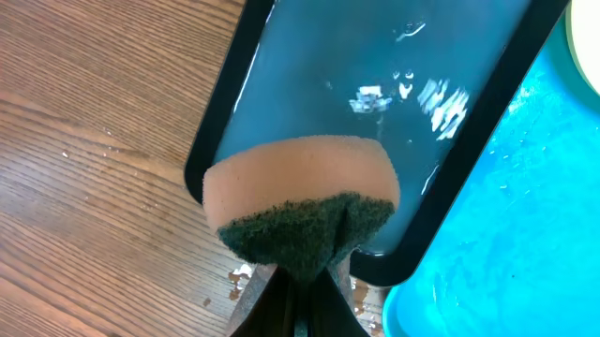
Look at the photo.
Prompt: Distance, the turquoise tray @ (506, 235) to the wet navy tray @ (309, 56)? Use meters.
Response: 0.213m

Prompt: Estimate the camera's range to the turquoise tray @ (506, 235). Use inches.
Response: 9.6in

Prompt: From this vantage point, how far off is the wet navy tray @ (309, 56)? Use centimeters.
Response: 23.8cm

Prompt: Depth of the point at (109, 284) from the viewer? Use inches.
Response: 12.0in

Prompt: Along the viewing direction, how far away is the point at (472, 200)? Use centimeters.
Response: 24.3cm

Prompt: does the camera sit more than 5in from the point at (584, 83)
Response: Yep

